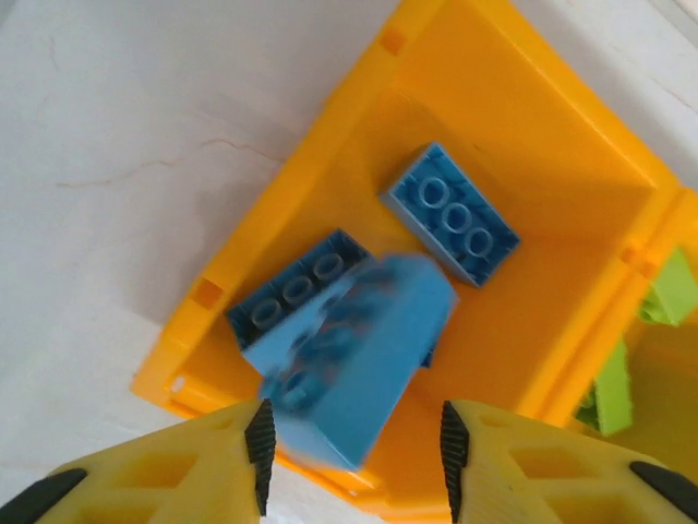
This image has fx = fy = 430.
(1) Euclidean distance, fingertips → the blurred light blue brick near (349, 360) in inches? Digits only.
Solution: 1.0
